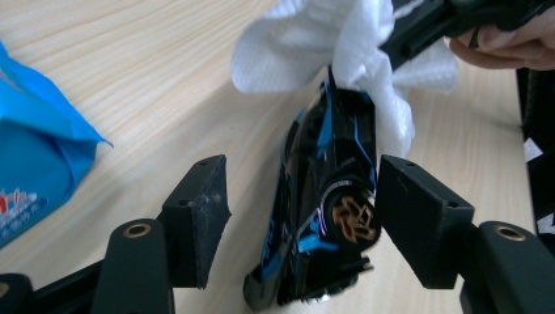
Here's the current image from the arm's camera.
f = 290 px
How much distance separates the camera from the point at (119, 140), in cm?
15.8 centimetres
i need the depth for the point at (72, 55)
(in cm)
17.8 centimetres
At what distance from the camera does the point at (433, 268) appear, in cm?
6.8 centimetres
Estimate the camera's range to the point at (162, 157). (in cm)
16.1 centimetres
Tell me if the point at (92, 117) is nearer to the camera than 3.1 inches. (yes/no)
no
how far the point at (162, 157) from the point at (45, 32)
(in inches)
4.7 inches
